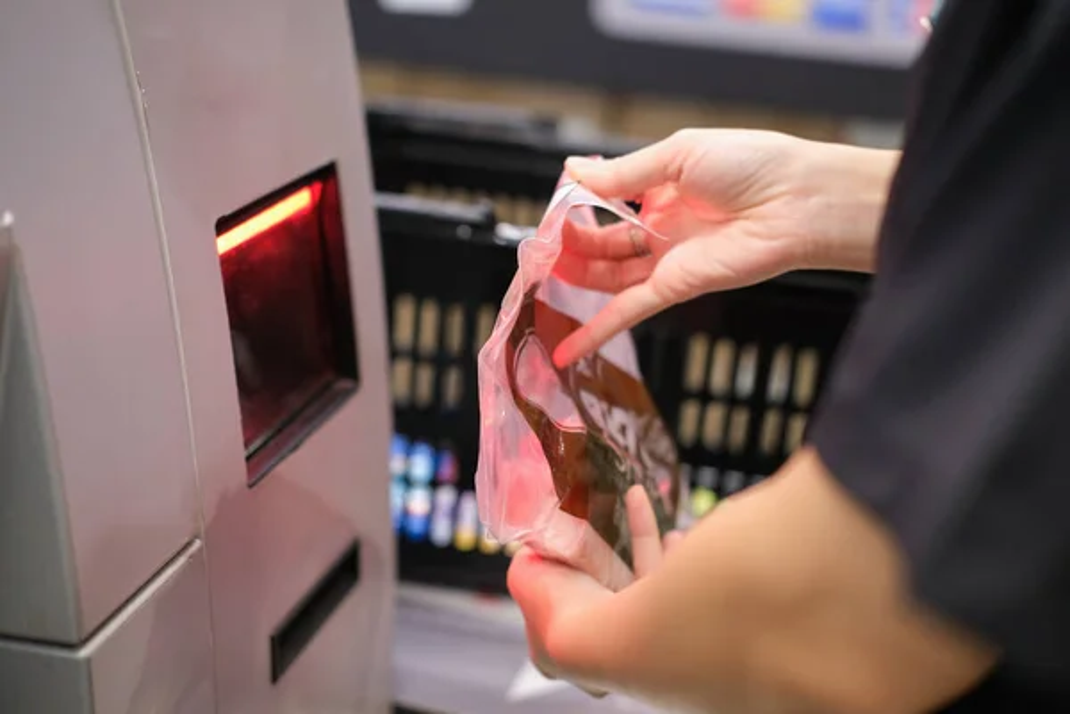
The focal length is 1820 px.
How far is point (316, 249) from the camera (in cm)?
99.0
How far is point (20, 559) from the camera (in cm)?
78.5
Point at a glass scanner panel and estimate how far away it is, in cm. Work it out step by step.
Location: (288, 315)
Opposite edges: (284, 457), (295, 182)
Size in pixels = √((295 - 284)² + (457 - 182)²) = 275 px
True size ≈ 14.5 cm
Depth = focal length · true size / size in pixels = 1820 · 14.5 / 275 = 96.0 cm
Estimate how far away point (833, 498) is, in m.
0.68
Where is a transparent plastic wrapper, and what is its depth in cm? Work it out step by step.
Location: (566, 415)
Opposite edges: (562, 179), (587, 572)
Size in pixels = √((587 - 562)² + (572 - 179)²) = 394 px
True size ≈ 20.0 cm
Depth = focal length · true size / size in pixels = 1820 · 20.0 / 394 = 92.4 cm
